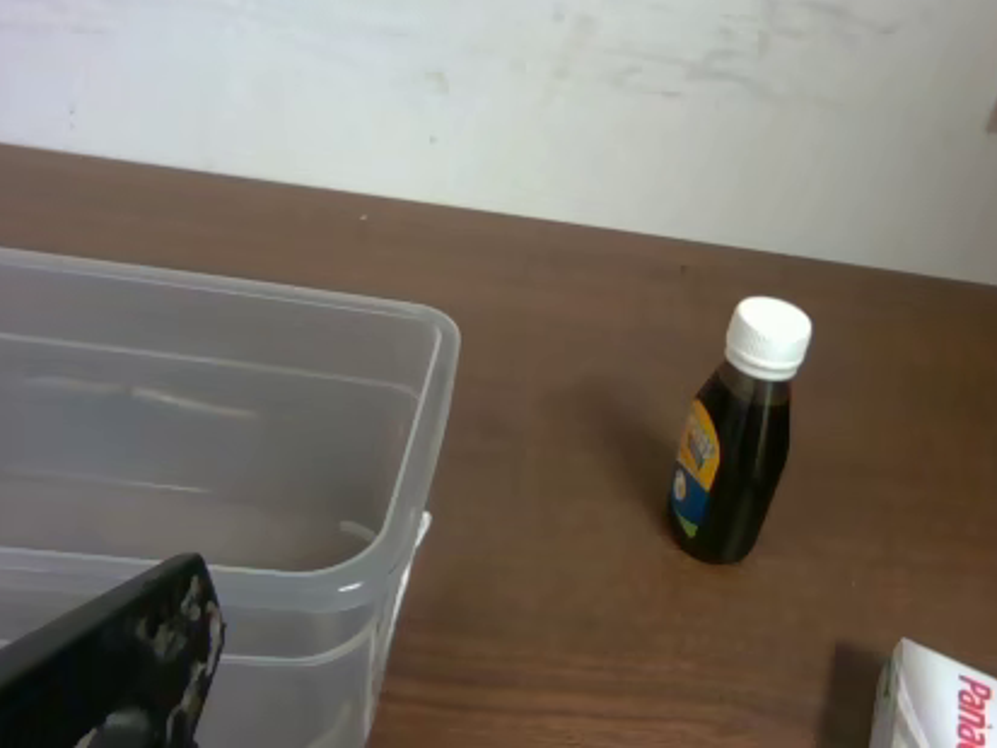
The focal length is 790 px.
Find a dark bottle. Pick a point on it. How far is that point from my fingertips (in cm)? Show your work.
Where the fingertips would meet: at (594, 598), depth ≈ 9.5 cm
Dark bottle: at (735, 437), depth ≈ 30.8 cm
Ahead = object depth − fingertip depth = 30.8 − 9.5 = 21.3 cm
Right of the fingertips ≈ 5.5 cm
Down from the fingertips ≈ 1.5 cm
Total distance = √(ahead² + right² + down²) = √(21.3² + 5.5² + 1.5²) = 22.0 cm
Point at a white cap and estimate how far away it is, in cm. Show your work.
Location: (773, 326)
Opposite edges: (729, 325), (805, 351)
Span in the image = √((805 − 729)² + (351 − 325)²) = 80 px
Real span ≈ 2.9 cm
Distance from the camera = focal length × real span ÷ span in the image = 790 × 2.9 ÷ 80 = 28.6 cm
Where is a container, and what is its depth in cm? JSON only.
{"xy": [102, 418], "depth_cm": 29.6}
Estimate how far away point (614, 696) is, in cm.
27.2
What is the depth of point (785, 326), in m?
0.29
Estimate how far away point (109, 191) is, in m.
0.55
